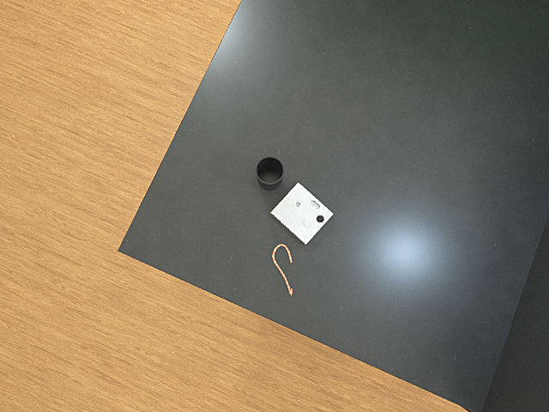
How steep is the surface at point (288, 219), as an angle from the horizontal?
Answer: 1°
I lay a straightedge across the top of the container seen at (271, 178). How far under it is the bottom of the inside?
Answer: 9.0 centimetres
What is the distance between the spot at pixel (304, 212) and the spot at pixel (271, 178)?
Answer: 11.3 centimetres
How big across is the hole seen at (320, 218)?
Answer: 1.9 centimetres
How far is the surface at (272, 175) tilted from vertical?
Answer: 89°
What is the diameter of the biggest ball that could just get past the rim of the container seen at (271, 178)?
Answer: 5.7 centimetres
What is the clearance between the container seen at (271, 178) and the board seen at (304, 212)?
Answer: 2.7 centimetres
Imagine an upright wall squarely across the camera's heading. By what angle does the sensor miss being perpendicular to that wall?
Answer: 8°
